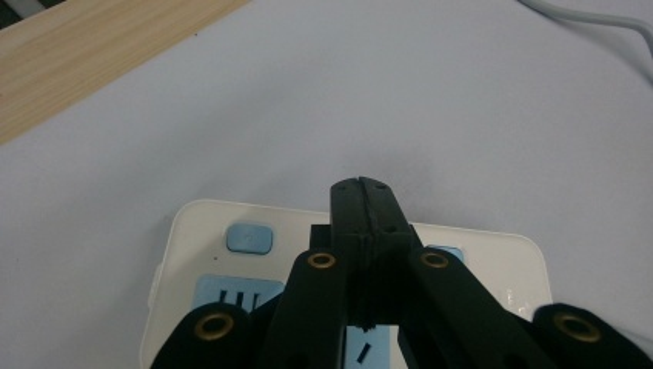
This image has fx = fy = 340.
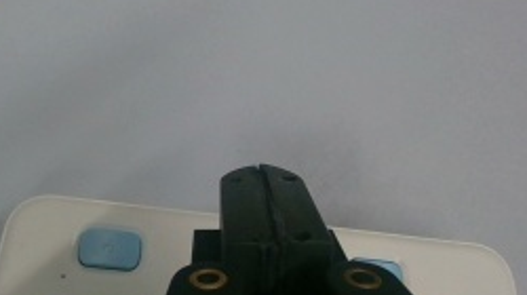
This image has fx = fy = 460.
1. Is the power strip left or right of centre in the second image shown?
Right
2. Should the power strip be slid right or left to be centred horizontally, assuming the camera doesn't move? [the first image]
Left
